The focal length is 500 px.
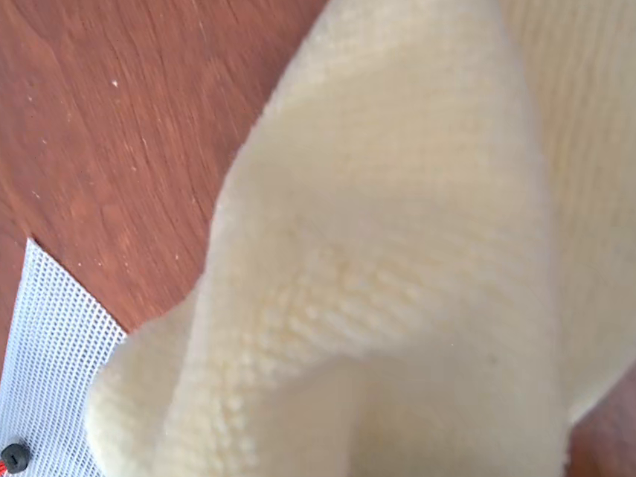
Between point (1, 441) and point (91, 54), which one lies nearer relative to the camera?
point (91, 54)

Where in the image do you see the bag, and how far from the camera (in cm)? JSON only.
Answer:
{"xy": [59, 374], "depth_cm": 21.6}

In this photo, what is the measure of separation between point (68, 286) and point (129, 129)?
0.247ft

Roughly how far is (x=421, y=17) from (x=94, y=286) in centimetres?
16.4

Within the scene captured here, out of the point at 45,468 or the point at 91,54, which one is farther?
the point at 45,468

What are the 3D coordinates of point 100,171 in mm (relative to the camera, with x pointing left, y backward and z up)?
(80, -176, 23)

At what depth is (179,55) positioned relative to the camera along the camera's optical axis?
0.150m

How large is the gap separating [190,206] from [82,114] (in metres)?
0.055

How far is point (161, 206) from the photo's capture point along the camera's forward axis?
16.7 cm

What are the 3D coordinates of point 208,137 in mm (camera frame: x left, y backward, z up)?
(34, -152, 28)

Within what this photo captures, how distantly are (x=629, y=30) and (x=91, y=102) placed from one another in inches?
6.09

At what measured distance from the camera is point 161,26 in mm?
150

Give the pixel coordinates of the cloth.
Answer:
(424, 219)

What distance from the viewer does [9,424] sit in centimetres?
25.1

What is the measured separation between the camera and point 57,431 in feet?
0.762

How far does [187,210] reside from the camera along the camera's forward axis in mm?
161

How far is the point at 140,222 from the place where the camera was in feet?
0.569

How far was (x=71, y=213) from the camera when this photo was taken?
0.622 ft
